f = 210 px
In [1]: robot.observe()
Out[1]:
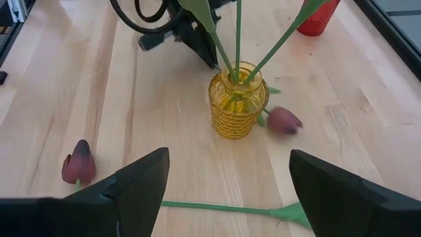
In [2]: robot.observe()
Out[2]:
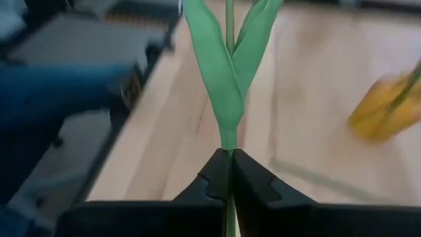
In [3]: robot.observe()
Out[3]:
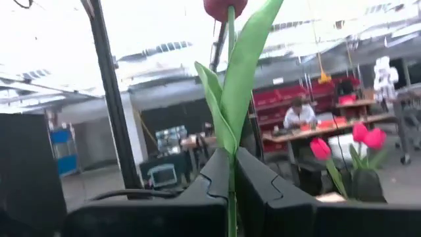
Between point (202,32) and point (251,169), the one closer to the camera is point (251,169).
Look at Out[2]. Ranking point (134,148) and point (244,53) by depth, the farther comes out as point (134,148).
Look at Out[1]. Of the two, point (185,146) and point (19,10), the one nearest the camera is point (185,146).
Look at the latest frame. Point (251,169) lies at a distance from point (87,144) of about 468.8 cm.
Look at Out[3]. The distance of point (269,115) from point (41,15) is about 390.7 cm.
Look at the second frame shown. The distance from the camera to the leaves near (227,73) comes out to 10.3 cm.
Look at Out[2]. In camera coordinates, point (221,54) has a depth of 10.1 cm.
